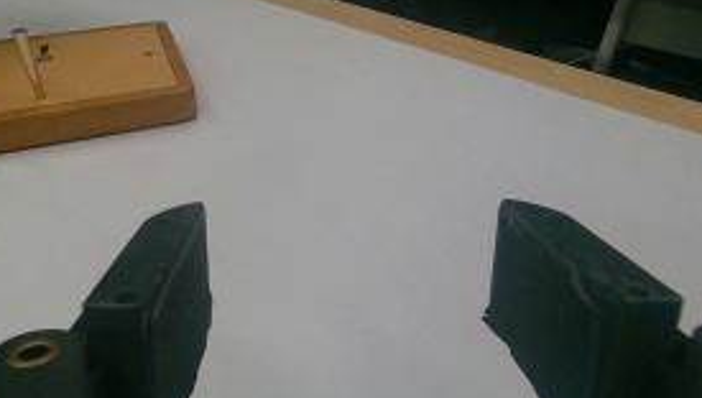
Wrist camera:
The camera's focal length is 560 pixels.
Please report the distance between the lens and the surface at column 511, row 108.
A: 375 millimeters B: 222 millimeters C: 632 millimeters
A: 375 millimeters
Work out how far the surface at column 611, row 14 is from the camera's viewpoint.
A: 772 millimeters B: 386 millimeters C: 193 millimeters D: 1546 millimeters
D: 1546 millimeters
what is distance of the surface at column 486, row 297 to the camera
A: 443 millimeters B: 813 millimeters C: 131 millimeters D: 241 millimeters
D: 241 millimeters
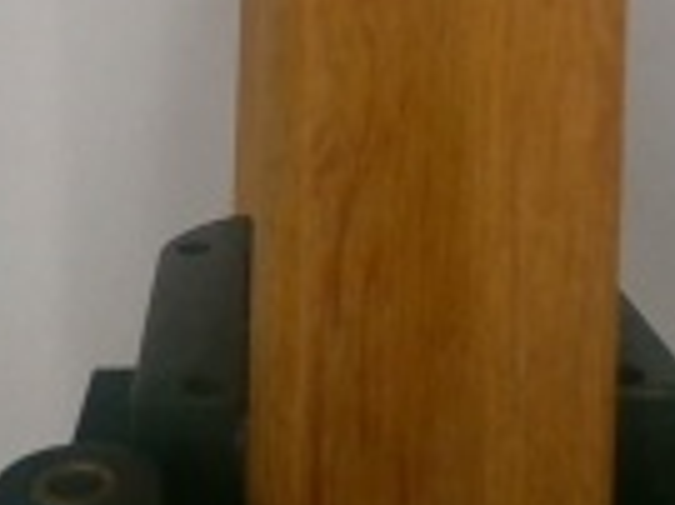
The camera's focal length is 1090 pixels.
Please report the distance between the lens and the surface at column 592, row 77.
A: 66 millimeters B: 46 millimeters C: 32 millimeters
A: 66 millimeters
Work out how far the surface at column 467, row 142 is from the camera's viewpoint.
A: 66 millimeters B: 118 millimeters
A: 66 millimeters
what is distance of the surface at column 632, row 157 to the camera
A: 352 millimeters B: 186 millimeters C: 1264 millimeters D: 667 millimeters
B: 186 millimeters
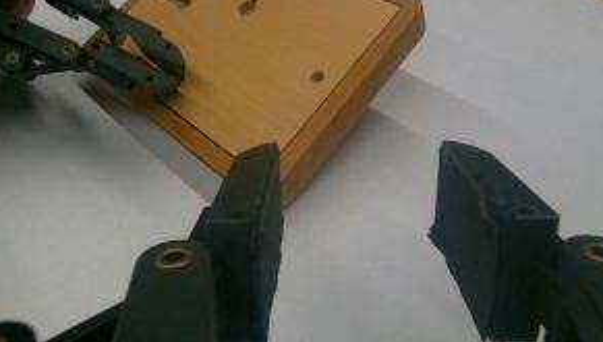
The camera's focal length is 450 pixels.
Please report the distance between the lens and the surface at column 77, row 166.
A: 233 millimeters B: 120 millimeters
A: 233 millimeters
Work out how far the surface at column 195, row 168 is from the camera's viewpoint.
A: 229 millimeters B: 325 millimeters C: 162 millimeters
A: 229 millimeters
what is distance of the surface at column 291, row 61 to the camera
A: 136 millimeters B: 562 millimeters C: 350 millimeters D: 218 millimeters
D: 218 millimeters
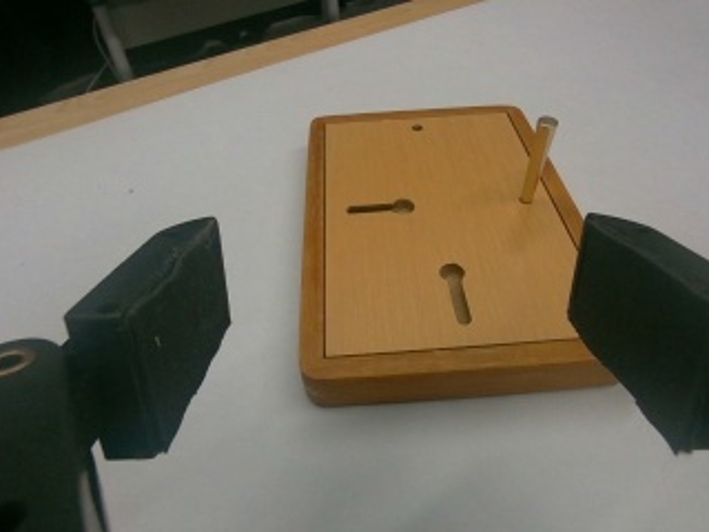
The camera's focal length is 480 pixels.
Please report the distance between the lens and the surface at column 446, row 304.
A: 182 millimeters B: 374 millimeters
A: 182 millimeters
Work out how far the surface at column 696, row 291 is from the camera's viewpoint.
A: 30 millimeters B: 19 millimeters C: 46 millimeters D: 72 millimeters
D: 72 millimeters
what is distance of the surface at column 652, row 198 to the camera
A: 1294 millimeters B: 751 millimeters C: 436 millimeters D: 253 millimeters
D: 253 millimeters
